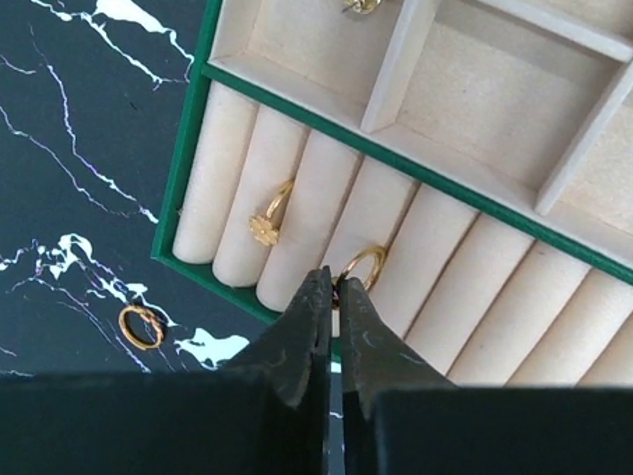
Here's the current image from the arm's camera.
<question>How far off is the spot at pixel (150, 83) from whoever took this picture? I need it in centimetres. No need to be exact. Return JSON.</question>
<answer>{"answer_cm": 18}</answer>
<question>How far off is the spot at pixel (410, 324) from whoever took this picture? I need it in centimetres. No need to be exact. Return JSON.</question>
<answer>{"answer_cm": 16}</answer>
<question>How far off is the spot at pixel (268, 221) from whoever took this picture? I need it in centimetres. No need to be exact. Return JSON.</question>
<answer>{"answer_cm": 15}</answer>
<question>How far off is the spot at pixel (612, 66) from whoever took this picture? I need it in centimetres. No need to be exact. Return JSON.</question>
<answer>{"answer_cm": 12}</answer>
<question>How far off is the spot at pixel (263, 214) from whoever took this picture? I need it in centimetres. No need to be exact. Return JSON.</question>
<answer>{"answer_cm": 16}</answer>
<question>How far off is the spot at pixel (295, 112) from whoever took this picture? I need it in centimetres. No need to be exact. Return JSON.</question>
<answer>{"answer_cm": 14}</answer>
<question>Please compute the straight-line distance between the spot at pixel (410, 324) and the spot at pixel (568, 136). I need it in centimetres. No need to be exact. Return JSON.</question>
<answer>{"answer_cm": 7}</answer>
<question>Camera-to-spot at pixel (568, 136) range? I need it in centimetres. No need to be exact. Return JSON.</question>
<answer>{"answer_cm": 13}</answer>
